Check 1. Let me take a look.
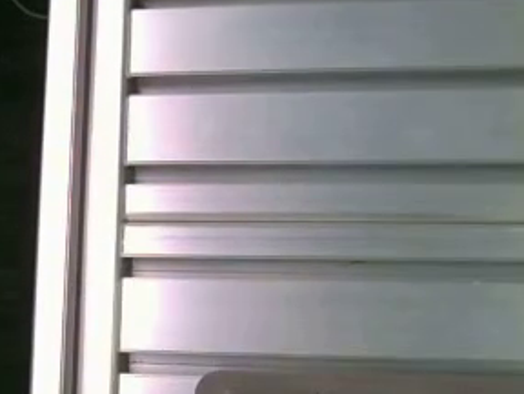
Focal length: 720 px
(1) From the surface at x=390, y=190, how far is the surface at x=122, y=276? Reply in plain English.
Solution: 11.4 centimetres or so.
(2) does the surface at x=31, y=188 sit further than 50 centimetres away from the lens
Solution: yes
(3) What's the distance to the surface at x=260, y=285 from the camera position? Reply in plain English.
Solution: The camera is 29.3 centimetres from the surface at x=260, y=285.
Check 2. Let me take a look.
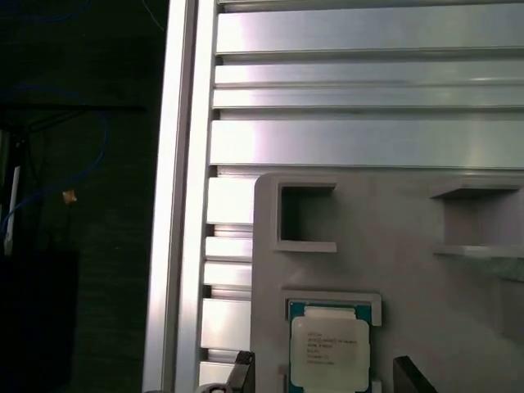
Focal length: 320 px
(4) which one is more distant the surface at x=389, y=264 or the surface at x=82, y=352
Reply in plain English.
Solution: the surface at x=82, y=352
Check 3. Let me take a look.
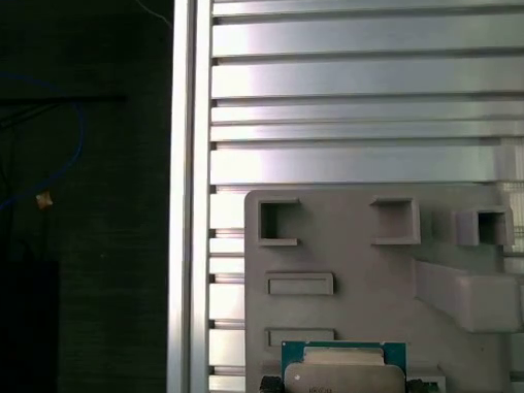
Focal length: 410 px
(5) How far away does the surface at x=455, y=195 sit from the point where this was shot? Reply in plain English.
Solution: 33.8 centimetres or so.
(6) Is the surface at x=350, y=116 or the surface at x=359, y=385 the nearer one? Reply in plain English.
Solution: It looks like the surface at x=359, y=385 is nearer.
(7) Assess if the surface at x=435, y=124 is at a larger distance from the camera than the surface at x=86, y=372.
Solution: no
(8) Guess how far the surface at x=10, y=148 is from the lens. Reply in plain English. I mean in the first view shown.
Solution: The camera is 111.4 centimetres from the surface at x=10, y=148.
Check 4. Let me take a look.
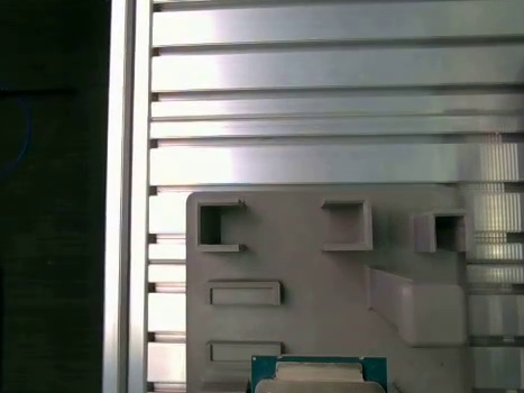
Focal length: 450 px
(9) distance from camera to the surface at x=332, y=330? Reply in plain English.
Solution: I'd say 34.0 centimetres.
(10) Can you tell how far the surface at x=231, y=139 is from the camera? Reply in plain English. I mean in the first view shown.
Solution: The depth is 30.2 centimetres.
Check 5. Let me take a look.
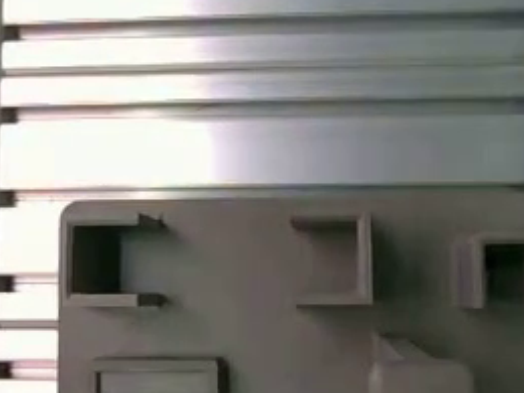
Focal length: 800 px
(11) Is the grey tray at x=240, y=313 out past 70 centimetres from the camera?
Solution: no
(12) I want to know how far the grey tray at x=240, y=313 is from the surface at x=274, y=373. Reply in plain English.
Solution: Just about 3.0 centimetres.
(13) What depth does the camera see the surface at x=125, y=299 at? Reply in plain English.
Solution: 31.9 centimetres, roughly.
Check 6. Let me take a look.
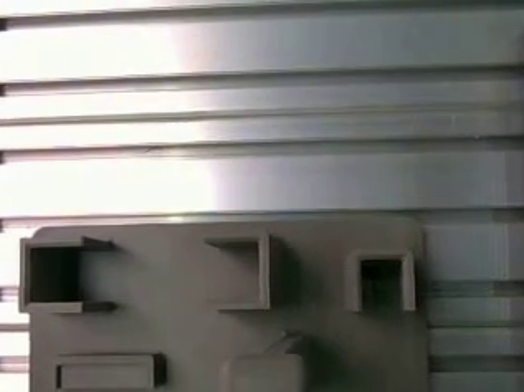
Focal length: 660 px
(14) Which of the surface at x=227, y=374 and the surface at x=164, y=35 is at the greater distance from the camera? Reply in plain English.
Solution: My answer is the surface at x=164, y=35.
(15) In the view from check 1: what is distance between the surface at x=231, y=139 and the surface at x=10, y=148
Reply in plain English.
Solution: roughly 90.1 centimetres
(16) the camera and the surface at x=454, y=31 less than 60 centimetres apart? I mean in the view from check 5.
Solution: yes
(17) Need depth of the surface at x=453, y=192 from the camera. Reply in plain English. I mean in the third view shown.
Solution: Looks like 33.8 centimetres.
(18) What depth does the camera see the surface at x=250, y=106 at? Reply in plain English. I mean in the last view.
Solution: The depth is 37.3 centimetres.
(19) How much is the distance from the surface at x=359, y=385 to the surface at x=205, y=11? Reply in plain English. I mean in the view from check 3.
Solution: I get 35.4 centimetres.
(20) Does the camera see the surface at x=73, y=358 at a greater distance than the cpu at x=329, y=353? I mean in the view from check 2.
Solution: yes
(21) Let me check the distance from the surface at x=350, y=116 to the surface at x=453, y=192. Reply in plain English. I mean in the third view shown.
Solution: About 11.0 centimetres apart.
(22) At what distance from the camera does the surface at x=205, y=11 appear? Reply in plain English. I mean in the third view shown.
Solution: 38.3 centimetres, roughly.
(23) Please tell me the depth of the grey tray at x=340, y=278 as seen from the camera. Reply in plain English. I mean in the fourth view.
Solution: It's roughly 34.4 centimetres from the lens.
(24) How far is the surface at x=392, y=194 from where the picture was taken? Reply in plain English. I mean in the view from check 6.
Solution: Roughly 35.4 centimetres.
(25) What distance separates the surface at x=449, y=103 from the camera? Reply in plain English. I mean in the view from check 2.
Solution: About 20.5 centimetres.
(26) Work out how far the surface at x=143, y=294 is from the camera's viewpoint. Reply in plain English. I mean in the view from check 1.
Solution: Depth: 28.8 centimetres.
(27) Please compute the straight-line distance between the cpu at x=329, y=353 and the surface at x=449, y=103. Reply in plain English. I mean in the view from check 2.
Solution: About 17.1 centimetres, straight-line.
